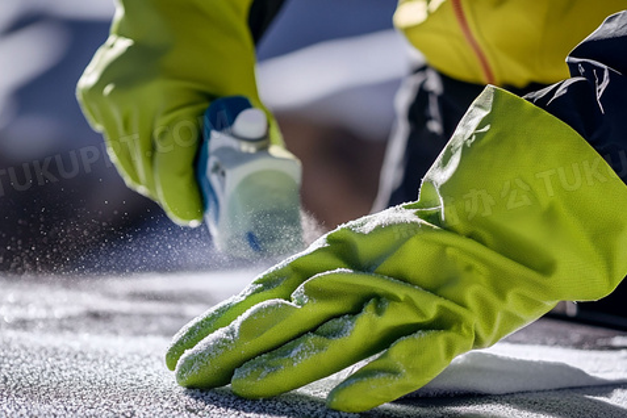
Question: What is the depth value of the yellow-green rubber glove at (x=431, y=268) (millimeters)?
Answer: about 640 mm

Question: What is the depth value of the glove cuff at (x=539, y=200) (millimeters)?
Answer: about 630 mm

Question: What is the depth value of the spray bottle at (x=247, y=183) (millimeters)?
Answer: about 837 mm

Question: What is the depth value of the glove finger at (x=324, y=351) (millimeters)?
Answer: about 623 mm

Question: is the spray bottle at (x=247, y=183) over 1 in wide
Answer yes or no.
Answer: yes

